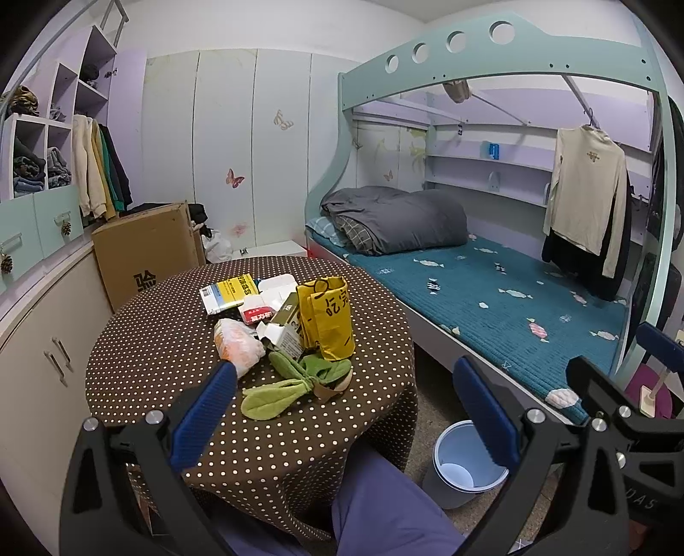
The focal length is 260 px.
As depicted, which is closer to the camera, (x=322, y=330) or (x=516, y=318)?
(x=322, y=330)

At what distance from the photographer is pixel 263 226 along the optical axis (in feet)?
5.84

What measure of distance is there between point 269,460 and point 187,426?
170mm

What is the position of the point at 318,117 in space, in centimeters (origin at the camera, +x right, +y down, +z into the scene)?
(-19.1, -121.7, 161.4)

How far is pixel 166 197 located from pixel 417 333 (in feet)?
5.50

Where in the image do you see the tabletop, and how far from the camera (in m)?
(141, 368), 0.281 m

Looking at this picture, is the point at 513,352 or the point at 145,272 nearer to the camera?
the point at 513,352

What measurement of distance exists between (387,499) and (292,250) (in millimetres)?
1565

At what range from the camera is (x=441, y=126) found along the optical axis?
6.393 feet

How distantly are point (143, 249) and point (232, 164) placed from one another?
0.93 metres

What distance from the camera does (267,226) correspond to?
179.7 centimetres

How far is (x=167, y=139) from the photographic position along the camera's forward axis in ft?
3.94

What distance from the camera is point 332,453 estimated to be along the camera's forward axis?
213mm

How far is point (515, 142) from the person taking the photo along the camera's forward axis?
4.589 ft

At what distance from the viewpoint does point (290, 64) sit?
4.393 ft

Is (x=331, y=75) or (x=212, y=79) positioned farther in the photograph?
(x=331, y=75)

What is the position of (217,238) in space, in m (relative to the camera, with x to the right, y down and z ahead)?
(-0.777, -0.292, 1.463)

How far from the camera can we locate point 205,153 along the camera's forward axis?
138.0 centimetres
